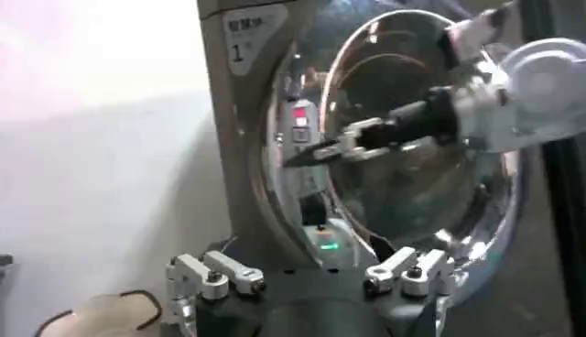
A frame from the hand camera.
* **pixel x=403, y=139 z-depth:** 12.8in
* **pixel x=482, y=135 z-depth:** 12.6in
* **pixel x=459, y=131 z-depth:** 12.6in
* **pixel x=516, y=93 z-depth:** 11.9in
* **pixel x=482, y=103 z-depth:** 12.1in
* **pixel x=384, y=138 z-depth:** 12.8in
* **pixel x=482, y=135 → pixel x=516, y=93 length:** 2.0in
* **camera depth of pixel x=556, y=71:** 11.6in
